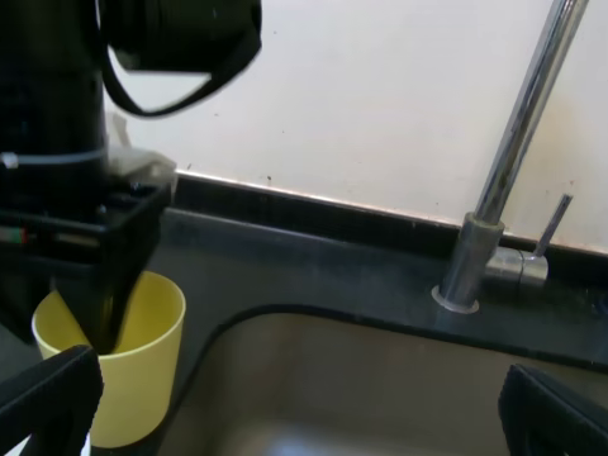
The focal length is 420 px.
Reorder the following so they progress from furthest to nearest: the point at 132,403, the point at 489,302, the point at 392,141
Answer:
the point at 392,141 → the point at 489,302 → the point at 132,403

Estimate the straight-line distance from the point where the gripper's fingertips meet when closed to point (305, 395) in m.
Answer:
0.261

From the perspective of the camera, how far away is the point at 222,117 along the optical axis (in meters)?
0.479

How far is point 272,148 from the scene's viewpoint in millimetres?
487

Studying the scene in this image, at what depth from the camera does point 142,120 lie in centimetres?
48.8

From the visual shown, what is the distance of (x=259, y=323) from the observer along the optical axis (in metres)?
0.361

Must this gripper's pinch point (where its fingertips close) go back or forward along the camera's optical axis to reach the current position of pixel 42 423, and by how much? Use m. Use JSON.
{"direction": "back", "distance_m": 0.022}

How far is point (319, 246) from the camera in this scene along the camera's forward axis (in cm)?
48.7

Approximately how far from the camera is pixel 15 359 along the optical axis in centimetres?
28.1

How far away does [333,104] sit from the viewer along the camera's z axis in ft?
1.510

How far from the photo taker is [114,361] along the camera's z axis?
20.0 cm

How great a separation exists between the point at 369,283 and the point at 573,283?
26.1cm

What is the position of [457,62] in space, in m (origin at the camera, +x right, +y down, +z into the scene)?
(0.160, -0.171, 0.432)

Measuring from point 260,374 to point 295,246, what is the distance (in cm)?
16.6

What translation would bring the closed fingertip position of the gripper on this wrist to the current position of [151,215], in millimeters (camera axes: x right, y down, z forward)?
(-74, -41, 105)

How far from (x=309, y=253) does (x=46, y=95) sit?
1.113ft

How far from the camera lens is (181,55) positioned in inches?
7.38

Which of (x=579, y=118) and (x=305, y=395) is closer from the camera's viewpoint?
(x=305, y=395)

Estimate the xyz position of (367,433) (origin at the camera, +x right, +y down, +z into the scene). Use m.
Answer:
(0.049, 0.157, 0.314)

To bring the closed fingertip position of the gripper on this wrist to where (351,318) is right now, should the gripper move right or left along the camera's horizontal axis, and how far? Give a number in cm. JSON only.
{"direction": "right", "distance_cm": 4.4}

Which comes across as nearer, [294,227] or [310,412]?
[310,412]

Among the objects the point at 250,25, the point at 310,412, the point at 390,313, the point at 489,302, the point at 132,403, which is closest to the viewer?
the point at 250,25

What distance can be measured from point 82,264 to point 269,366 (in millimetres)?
222

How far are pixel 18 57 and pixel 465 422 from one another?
37.2cm

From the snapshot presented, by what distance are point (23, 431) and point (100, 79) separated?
0.499 feet

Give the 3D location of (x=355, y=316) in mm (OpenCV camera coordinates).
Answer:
(47, 81, 381)

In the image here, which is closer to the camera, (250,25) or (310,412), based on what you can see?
(250,25)
